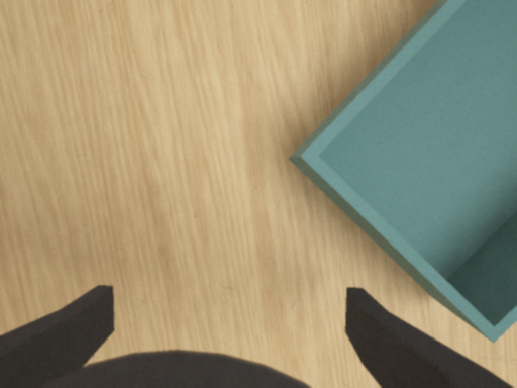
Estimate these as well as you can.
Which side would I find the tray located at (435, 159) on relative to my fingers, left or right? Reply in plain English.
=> Going by the photo, right.
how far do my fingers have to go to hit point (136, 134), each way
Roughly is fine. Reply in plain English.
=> 5 cm to the left, 7 cm up and 3 cm forward, relative to the hand.
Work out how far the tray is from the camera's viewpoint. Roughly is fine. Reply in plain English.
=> That's 15 cm.
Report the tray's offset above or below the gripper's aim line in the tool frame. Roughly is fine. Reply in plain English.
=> Nudge it 6 cm up.
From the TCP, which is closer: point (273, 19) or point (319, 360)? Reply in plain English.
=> Nearer: point (319, 360)
